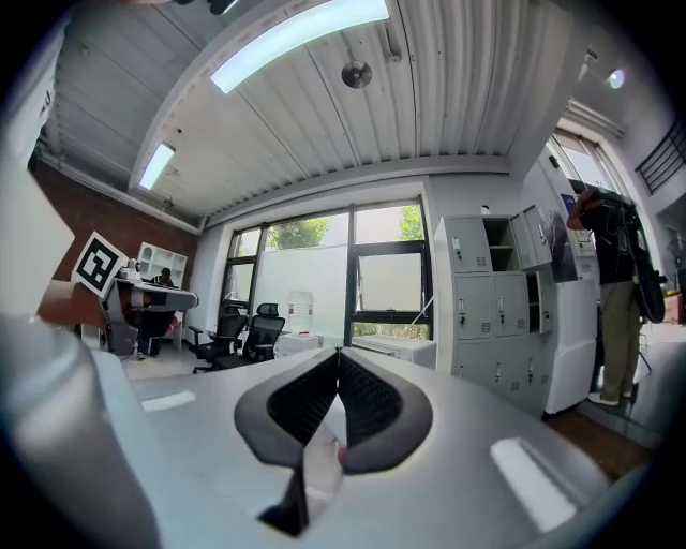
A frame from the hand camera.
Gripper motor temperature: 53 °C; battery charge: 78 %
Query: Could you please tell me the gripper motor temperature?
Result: The gripper motor temperature is 53 °C.
Query: Let me know the depth of the spot at x=392, y=350.
Result: 0.69 meters.
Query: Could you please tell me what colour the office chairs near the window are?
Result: Black
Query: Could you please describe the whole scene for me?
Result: This is a wide fisheye view of a bright, office-like room, with a gripper's dark jaws in the foreground. Large windows, black office chairs and grey metal lockers line the back of the room. A person stands on the right, and someone else is by a desk on the left.
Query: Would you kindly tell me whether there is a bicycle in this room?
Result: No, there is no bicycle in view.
Query: Distance of the spot at x=223, y=223 from the lens?
Result: 2.84 meters.
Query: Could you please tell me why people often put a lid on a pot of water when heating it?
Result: A lid keeps the heat in, so the water boils sooner.
